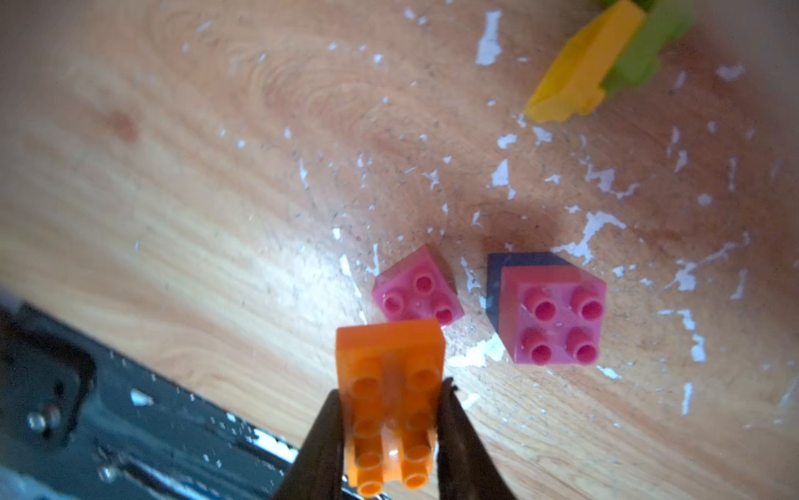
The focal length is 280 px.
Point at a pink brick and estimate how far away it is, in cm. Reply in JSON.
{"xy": [412, 292], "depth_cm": 12.2}
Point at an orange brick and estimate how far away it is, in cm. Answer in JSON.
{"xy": [389, 358], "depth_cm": 7.9}
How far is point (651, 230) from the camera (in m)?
0.13
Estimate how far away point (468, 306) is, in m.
0.15
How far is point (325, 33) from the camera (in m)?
0.12
